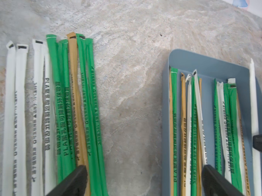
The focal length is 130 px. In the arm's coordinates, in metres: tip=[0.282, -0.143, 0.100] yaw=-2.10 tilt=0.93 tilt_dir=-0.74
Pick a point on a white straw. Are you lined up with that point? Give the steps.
White straw: pixel (252, 98)
Spot straight below the gripper: (127, 165)
Offset right in the image ≈ 0.168 m
Offset up in the image ≈ 0.081 m
Image right, in the arm's axes = (cos(yaw), sin(yaw)) = (cos(-2.10), sin(-2.10)) = (-0.505, -0.863)
Image up, in the arm's axes = (-sin(yaw), cos(yaw)) = (0.863, -0.505)
Move = offset right · image right + offset up · image up = 0.168 · (-0.505, -0.863) + 0.081 · (0.863, -0.505) = (-0.015, -0.186) m
Target = tip + move = (0.282, -0.143) + (-0.015, -0.186) = (0.267, -0.329) m
Length of the move = √((-0.015)² + (-0.186)²) = 0.187 m
Lined up (within 0.02 m)? 0.187 ≥ 0.02, so no
